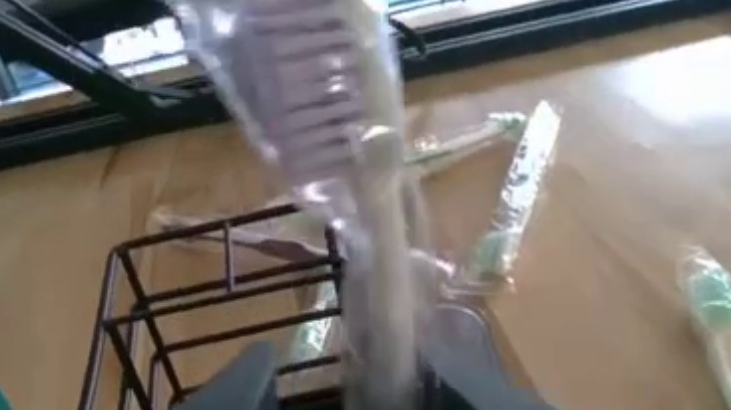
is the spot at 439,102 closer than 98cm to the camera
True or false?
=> true
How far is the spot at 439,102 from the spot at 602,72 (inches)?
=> 4.8in
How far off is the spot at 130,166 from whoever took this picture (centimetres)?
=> 48.5cm
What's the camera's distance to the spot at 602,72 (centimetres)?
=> 51.3cm
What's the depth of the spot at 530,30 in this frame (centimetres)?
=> 56.6cm
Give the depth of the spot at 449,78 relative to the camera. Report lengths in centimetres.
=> 54.4cm
